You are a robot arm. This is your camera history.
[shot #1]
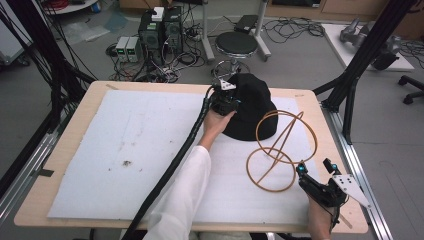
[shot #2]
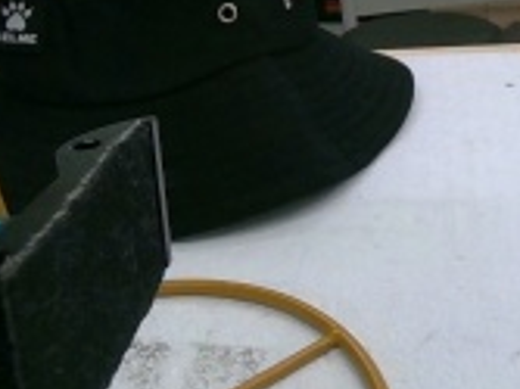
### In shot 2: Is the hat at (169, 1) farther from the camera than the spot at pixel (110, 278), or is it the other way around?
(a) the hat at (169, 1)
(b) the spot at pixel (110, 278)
a

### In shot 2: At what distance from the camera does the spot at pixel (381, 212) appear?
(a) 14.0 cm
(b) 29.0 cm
b

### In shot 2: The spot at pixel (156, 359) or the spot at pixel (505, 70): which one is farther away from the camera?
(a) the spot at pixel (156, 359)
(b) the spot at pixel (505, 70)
b

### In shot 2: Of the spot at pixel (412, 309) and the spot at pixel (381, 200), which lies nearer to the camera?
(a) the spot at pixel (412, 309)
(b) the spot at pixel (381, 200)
a

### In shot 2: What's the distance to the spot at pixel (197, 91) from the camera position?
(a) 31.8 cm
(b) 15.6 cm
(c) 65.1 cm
a

